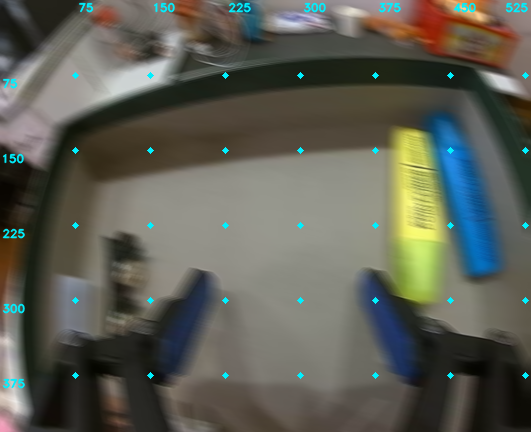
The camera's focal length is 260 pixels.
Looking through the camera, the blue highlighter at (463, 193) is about 11.3 cm away.
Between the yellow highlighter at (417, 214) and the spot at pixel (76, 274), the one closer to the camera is the yellow highlighter at (417, 214).
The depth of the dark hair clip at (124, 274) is 13.1 cm.
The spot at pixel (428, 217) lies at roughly 11.1 cm from the camera.
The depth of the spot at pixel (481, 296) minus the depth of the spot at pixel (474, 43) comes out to -38.0 cm.
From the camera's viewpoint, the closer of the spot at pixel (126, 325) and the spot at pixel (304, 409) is the spot at pixel (304, 409).
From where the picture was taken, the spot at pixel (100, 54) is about 66.5 cm away.
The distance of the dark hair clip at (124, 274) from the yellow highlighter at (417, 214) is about 16.0 cm.
